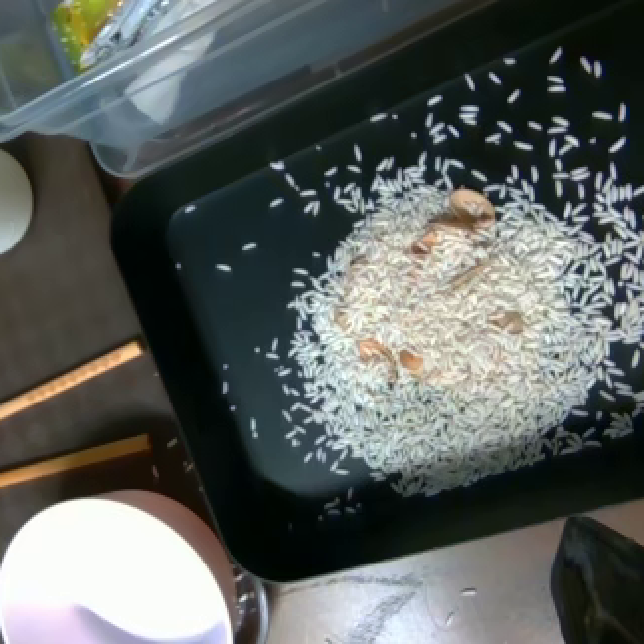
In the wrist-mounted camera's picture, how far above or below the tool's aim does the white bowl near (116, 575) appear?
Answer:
Should be 186 millimeters down.
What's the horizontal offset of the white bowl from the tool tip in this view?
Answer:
It's 60 millimeters to the left.
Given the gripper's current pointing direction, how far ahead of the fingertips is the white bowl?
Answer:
Roughly 184 millimeters ahead of the tips.
